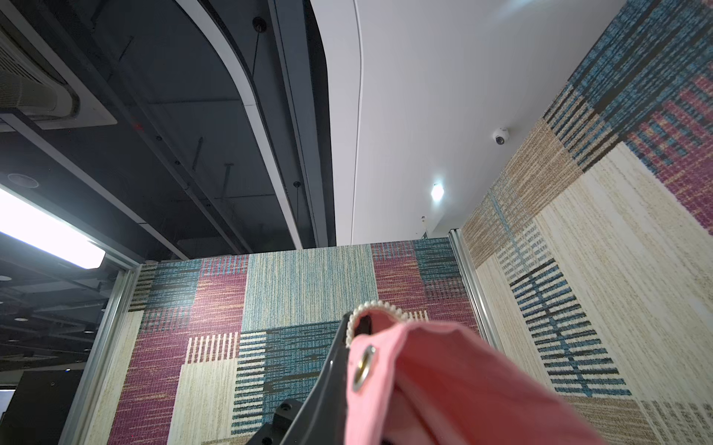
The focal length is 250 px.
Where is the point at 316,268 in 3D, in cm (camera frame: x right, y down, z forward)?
(-11.3, 14.4, 79.2)

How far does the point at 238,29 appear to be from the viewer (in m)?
1.94

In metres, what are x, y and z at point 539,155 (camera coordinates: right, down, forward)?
(0.365, -0.118, 0.490)

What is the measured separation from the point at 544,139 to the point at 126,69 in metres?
2.93

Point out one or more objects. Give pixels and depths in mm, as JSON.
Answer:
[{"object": "silver snap", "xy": [364, 368], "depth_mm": 72}]

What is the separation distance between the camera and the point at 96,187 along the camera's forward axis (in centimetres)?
211.4

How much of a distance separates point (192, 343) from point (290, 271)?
31.0 cm

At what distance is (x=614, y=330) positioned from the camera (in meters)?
0.39

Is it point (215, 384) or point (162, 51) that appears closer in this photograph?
point (215, 384)

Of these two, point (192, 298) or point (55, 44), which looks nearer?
point (192, 298)

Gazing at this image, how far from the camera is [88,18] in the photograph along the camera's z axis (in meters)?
1.55

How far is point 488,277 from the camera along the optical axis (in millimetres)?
706

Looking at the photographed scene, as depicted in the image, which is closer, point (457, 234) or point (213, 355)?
point (213, 355)

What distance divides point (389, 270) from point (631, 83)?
0.62 metres

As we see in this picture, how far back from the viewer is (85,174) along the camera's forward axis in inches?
78.27

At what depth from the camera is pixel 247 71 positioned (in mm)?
1428

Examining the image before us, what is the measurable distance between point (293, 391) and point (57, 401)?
2.040 ft

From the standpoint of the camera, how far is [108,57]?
1.64 m
